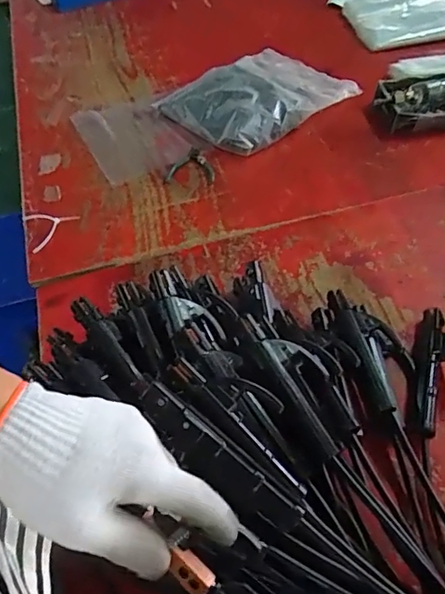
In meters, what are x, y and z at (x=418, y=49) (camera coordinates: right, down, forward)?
(0.469, -0.592, 1.207)

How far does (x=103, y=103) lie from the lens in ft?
3.92

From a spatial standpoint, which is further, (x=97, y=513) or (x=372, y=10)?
(x=372, y=10)

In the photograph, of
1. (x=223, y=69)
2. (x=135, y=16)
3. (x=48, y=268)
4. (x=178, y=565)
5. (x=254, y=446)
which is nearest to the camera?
(x=178, y=565)

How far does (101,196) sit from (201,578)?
31.46 inches

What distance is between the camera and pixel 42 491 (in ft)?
0.94

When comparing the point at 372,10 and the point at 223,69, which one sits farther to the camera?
the point at 372,10

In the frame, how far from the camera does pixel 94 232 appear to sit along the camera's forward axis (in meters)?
0.95

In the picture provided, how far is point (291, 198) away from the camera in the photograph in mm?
960

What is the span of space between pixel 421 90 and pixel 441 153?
149mm

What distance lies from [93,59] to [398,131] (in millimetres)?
822

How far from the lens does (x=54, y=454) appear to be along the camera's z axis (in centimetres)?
29.1

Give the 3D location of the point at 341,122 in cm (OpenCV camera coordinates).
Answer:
(25.2, -36.8, 106.5)

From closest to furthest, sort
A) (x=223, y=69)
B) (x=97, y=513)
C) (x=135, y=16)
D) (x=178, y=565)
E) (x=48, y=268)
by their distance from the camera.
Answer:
(x=97, y=513)
(x=178, y=565)
(x=48, y=268)
(x=223, y=69)
(x=135, y=16)

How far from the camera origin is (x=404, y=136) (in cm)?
103.1

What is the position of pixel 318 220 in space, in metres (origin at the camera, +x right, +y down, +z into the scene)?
(0.173, -0.138, 0.906)

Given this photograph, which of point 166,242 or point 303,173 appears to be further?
point 303,173

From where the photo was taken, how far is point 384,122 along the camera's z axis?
103.7 centimetres

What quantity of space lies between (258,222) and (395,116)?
1.304 ft

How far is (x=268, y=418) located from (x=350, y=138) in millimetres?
685

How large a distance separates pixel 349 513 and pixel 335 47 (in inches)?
50.00

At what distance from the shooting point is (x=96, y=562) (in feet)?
1.87

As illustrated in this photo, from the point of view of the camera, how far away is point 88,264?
888mm
